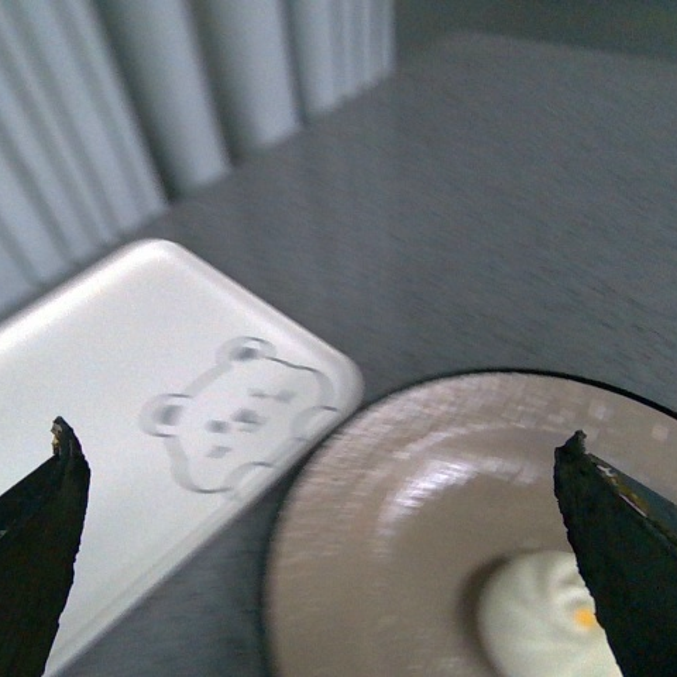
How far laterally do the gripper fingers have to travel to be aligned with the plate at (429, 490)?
0.073 meters right
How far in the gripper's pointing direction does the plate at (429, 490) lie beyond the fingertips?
0.129 meters
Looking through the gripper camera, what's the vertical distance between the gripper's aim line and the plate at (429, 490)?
0.132 meters down
